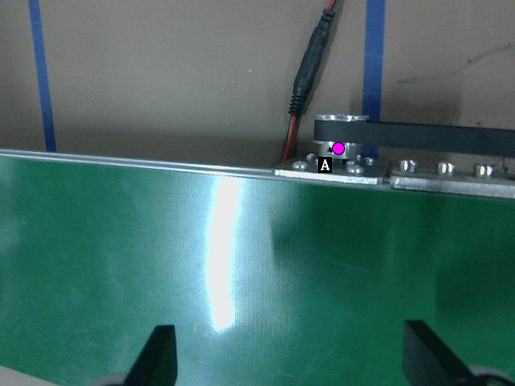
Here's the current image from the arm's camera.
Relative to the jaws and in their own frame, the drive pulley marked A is 3 cm right, 8 cm up and 3 cm forward.
